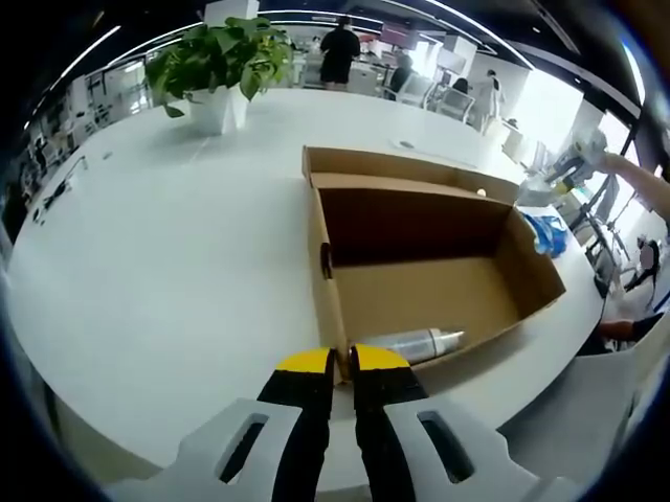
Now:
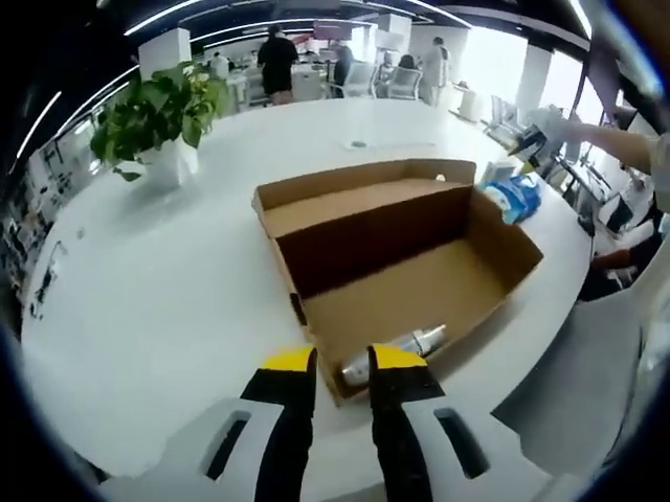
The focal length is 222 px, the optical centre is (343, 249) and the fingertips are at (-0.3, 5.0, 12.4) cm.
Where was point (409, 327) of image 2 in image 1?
[428, 323]
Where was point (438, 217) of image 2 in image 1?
[474, 225]
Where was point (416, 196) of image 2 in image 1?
[460, 195]
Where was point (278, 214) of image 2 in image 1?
[322, 175]
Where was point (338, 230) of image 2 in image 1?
[382, 202]
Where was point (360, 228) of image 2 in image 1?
[402, 208]
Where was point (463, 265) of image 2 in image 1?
[485, 280]
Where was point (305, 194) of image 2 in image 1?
[350, 169]
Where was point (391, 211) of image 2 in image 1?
[433, 203]
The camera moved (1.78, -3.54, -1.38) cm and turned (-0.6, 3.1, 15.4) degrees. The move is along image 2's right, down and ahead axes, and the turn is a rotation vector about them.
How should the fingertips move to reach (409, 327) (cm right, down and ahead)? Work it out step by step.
In image 1: (428, 323)
Lens distortion: too large to triangulate
Depth by eye ≈ 23.4 cm
Right of the camera ≈ 7.5 cm
Down from the camera ≈ 9.0 cm
Offset = (right, down, depth) - fingertips = (7.5, 9.0, 23.4) - (-0.3, 5.0, 12.4) = (7.8, 4.0, 11.0) cm
Is that point where the fingertips would close? no
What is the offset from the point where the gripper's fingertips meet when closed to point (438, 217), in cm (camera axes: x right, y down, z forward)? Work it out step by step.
In image 1: (474, 225)
Lens distortion: too large to triangulate
Depth by eye ≈ 29.0 cm
Right of the camera ≈ 13.4 cm
Down from the camera ≈ -4.5 cm
Offset = (right, down, depth) - fingertips = (13.4, -4.5, 29.0) - (-0.3, 5.0, 12.4) = (13.7, -9.5, 16.6) cm
Is that point where the fingertips would close? no
